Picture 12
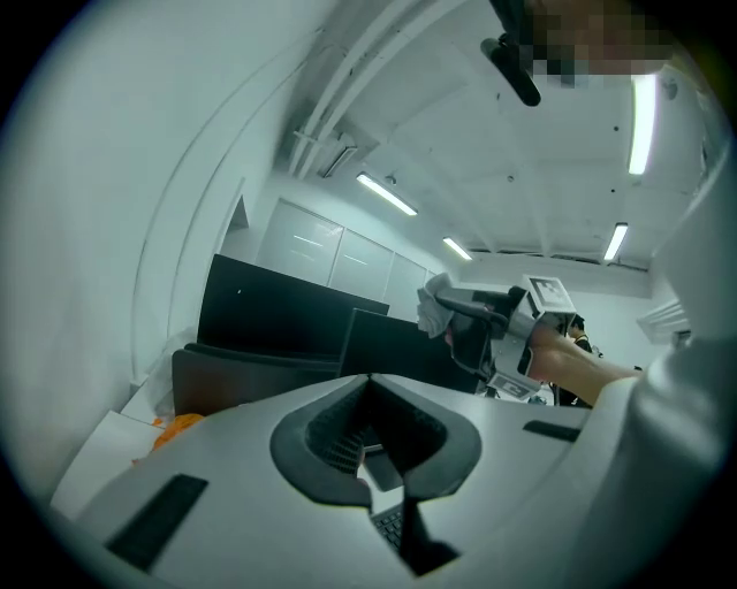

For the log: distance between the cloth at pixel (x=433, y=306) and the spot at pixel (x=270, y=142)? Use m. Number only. 2.13
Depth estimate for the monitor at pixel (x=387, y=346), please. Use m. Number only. 0.34
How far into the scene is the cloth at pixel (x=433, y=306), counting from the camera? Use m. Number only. 0.27
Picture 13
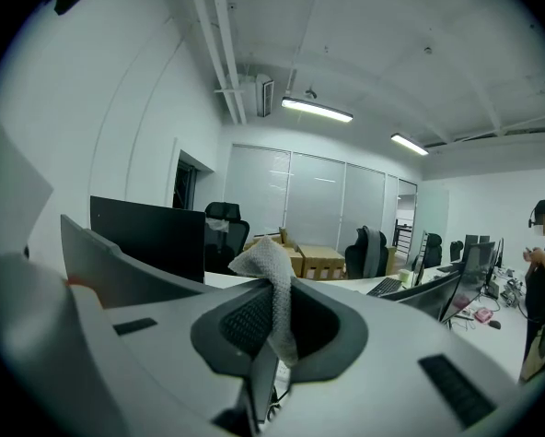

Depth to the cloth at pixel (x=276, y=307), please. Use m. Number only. 0.09
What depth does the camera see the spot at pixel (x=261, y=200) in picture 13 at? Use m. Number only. 2.66
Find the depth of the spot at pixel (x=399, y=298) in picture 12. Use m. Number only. 3.81
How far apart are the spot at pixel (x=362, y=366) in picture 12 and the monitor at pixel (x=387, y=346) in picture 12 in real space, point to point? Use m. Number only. 0.06
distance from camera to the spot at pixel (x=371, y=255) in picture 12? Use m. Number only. 3.33
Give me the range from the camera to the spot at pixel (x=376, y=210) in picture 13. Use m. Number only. 2.76
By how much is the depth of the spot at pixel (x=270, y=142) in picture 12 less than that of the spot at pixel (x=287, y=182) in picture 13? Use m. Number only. 1.35
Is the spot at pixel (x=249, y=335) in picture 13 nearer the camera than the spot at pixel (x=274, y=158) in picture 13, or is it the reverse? spot at pixel (x=249, y=335) in picture 13
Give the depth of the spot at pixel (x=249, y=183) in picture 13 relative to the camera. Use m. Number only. 2.62
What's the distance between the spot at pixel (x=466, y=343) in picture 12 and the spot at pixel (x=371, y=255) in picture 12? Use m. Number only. 3.20
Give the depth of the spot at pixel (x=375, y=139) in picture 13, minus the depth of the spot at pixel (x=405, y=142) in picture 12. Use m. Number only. 0.52
